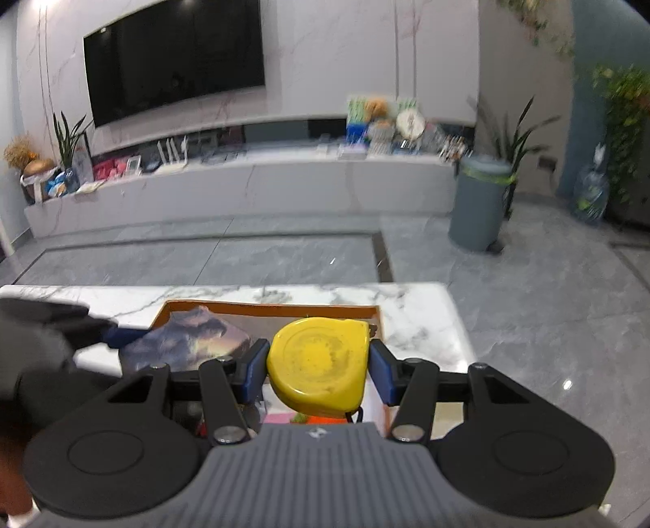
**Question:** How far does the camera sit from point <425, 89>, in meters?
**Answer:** Around 1.34 m.

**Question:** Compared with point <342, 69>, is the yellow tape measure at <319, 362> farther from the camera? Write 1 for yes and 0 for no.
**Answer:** 0

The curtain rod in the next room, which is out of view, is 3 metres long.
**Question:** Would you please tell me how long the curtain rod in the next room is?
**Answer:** The curtain rod is 3 metres long.

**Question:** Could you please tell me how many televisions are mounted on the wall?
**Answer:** There is one television on the wall.

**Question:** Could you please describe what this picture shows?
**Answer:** A black and grey gripper holds a yellow tape measure above an open box on a white marble-patterned table, in a living room with grey floor tiles and a long bench below a wall-mounted television.

